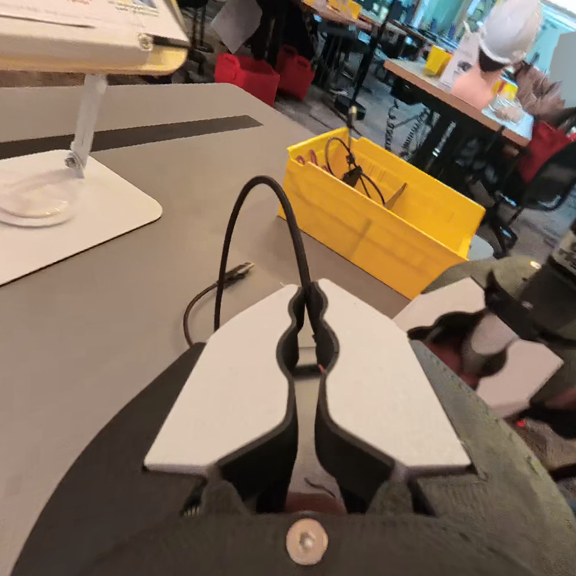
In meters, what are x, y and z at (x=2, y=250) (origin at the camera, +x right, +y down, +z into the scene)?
(-0.264, -0.032, 0.330)

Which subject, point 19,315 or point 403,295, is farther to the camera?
point 403,295

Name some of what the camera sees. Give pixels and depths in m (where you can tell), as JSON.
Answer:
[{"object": "yellow bin", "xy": [379, 225], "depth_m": 0.436}, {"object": "black USB cable", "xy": [232, 225]}, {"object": "grey table", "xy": [43, 366], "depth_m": 0.268}]

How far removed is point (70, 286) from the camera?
12.89 inches

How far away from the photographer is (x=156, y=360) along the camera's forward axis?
29.8 centimetres

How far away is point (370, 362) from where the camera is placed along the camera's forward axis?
0.277 feet

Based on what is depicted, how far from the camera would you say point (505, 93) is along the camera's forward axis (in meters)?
1.979

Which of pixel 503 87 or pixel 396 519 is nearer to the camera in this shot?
pixel 396 519

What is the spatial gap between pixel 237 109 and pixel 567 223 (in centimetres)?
431.0

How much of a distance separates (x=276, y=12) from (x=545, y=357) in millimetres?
3629

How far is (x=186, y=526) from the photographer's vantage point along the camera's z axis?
4.9 centimetres

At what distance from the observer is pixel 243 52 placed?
355.9cm

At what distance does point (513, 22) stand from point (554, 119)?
1327mm

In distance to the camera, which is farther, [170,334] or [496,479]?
[170,334]

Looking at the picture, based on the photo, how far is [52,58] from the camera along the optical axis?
28.1cm

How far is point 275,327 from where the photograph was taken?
10.0 cm

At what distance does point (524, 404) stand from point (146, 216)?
42.4cm

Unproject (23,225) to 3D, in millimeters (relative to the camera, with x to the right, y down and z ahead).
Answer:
(-265, -60, 357)
